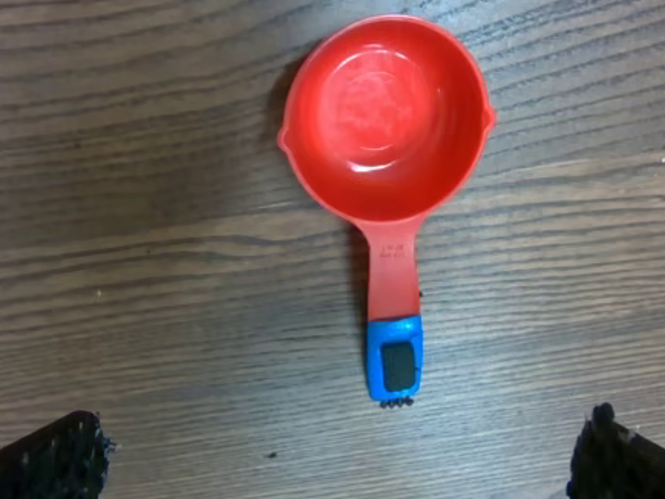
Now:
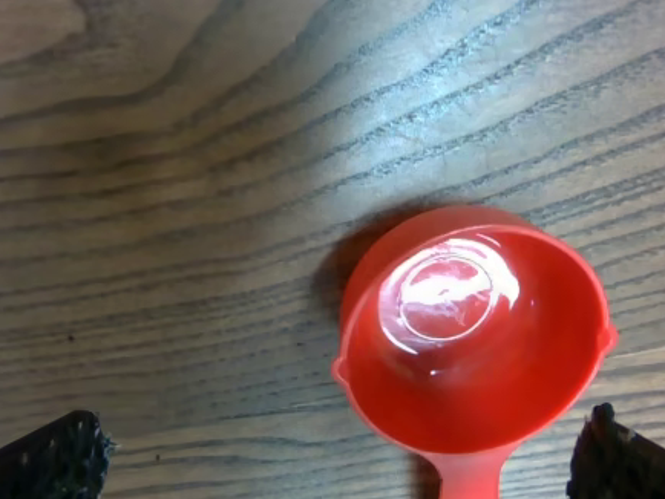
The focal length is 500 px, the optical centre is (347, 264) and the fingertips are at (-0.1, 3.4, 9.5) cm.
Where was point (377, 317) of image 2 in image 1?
[317, 101]
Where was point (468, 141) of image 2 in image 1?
out of view
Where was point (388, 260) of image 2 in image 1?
[323, 55]
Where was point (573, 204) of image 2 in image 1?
[476, 35]
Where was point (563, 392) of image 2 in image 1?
[461, 163]
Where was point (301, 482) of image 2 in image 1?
[265, 278]
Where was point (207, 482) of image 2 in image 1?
[189, 276]
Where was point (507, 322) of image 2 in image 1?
[419, 112]
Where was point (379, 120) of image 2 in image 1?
out of view
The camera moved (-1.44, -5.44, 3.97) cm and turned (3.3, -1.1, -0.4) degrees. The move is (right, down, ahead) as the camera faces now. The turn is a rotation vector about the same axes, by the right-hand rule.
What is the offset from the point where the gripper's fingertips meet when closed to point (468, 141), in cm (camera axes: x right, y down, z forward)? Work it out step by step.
Match in image 1: out of view, so can't triangulate
Depth by eye ≈ 13.4 cm
Right of the camera = (x - centre x) * depth / focal length = (468 - 347) * 13.4 / 500 = 3.2 cm
Down from the camera = (y - centre y) * depth / focal length = (141 - 264) * 13.4 / 500 = -3.3 cm
Offset = (right, down, depth) - fingertips = (3.2, -3.3, 13.4) - (-0.1, 3.4, 9.5) = (3.3, -6.7, 3.9) cm
Is that point where the fingertips would close? no
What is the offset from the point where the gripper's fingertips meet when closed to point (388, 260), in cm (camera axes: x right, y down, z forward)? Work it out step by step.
Match in image 1: (323, 55)
Lens distortion: small
Without the rotation = (323, 55) rotated by (-3.3, 1.1, 0.4) degrees = (334, 88)
Disparity in y = 88 - 260 = -172 px
Pixels from centre = 88 - 264 = -176 px
Depth = (focal length * move down - pixels from centre * move ahead) / disparity = (500 * (-5.44) - (-176) * 3.97) / (-172) = (-2720 - (-698.72)) / (-172) = -2021.28 / (-172) = 11.8 cm
Right of the camera = (x - centre x) * depth / focal length = (388 - 347) * 11.8 / 500 = 1.0 cm
Down from the camera = (y - centre y) * depth / focal length = (260 - 264) * 11.8 / 500 = -0.1 cm
Offset = (right, down, depth) - fingertips = (1.0, -0.1, 11.8) - (-0.1, 3.4, 9.5) = (1.1, -3.5, 2.3) cm
Is that point where the fingertips would close? no
